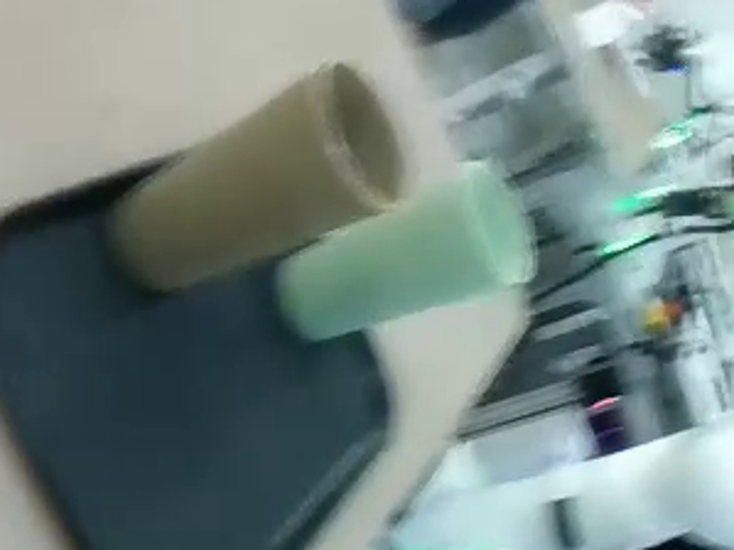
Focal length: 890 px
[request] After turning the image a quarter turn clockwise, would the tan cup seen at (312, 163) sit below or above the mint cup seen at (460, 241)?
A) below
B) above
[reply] B) above
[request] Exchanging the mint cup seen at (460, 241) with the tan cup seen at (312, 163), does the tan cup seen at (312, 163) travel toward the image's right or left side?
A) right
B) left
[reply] A) right
